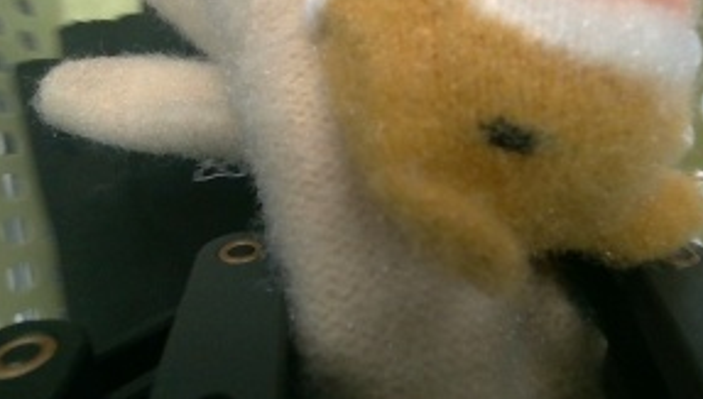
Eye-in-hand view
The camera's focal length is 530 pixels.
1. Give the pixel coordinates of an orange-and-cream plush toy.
(451, 170)
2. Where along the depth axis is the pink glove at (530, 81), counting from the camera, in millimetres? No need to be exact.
I don't see a pink glove.
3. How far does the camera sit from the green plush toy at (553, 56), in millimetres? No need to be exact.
I can't tell, because I don't see any green plush toy.
